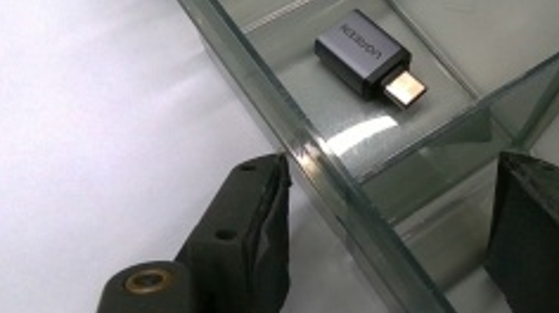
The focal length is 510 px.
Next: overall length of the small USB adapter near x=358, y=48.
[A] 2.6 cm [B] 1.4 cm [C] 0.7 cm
[A]

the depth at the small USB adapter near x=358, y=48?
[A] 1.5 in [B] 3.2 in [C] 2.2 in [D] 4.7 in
[D]

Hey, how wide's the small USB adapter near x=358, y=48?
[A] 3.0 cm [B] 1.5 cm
[B]

